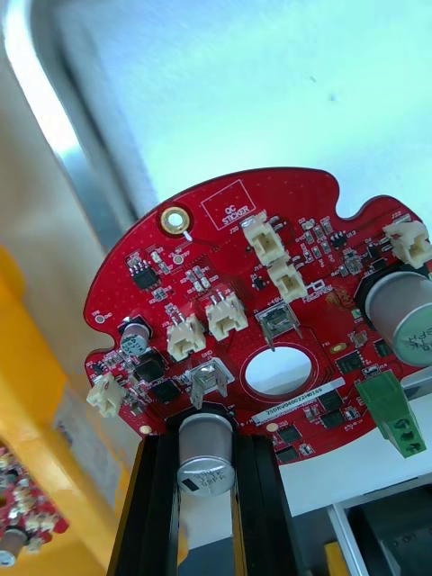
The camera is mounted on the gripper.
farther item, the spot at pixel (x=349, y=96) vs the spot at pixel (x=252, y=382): the spot at pixel (x=252, y=382)
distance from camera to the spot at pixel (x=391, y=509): 524 mm
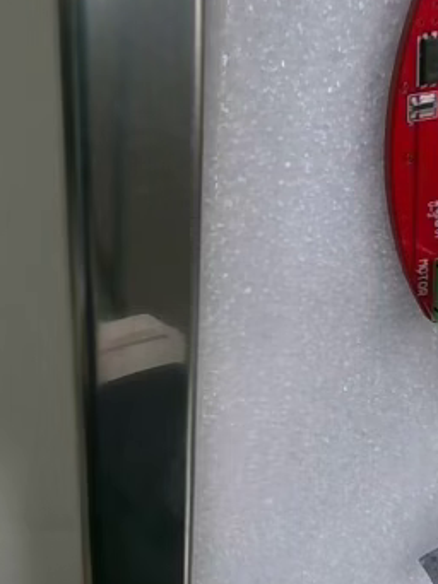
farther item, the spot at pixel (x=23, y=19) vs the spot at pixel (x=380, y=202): the spot at pixel (x=380, y=202)
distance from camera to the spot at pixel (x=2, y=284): 102 mm
